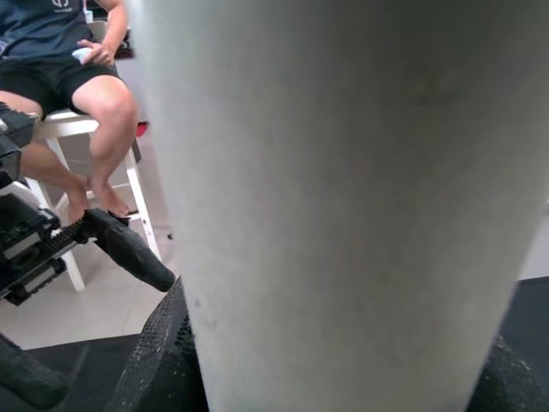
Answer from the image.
the depth at pixel 151,336 (cm)? Just the number. -> 6.6
What's the depth to pixel 99,122 (cm)? Just the number. -> 108.1
What's the additional depth of pixel 104,117 compared with pixel 252,336 (cm)? Just the number. -> 101.3
Compute the norm of the vector from the leg near 344,197 to pixel 402,314. In cm, please. Just the number. -> 2.1
